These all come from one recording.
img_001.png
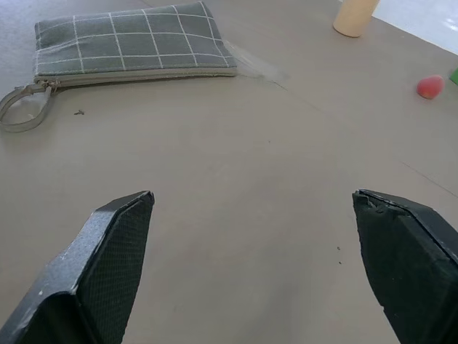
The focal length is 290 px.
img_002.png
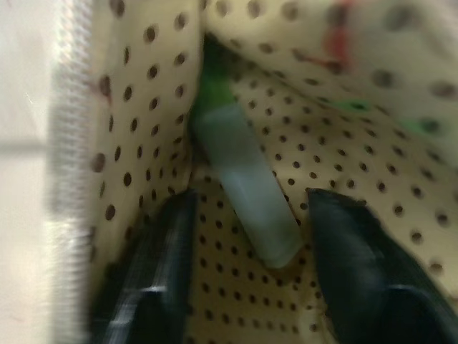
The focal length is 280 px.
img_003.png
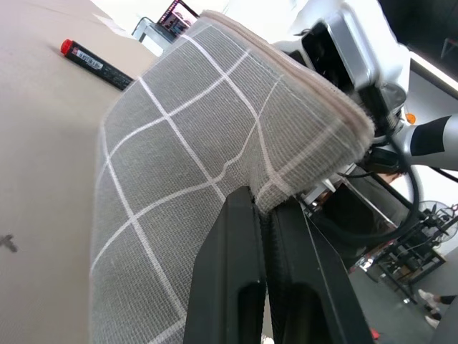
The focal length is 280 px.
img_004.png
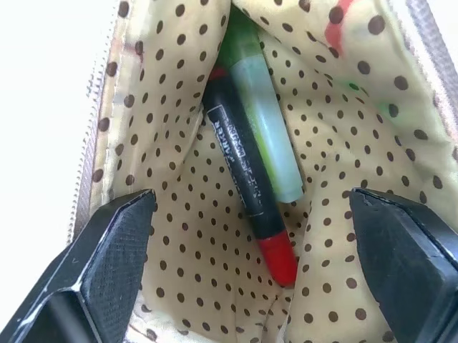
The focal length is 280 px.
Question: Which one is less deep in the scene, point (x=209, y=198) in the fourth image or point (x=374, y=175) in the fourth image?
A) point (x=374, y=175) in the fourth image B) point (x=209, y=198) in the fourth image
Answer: A) point (x=374, y=175) in the fourth image

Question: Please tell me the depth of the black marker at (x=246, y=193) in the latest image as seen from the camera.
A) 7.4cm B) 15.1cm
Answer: B) 15.1cm

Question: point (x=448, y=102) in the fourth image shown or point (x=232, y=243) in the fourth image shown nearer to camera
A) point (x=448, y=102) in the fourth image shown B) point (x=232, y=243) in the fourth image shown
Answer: A) point (x=448, y=102) in the fourth image shown

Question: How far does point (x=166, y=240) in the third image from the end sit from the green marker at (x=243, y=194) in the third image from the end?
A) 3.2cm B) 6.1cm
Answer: B) 6.1cm

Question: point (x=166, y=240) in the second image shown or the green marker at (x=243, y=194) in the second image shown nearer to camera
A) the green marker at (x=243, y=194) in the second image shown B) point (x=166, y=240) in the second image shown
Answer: B) point (x=166, y=240) in the second image shown

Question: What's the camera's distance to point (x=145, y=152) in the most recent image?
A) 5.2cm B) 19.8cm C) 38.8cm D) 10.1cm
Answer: D) 10.1cm

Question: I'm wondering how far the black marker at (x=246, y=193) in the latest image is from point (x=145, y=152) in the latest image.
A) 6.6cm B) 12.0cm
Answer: A) 6.6cm

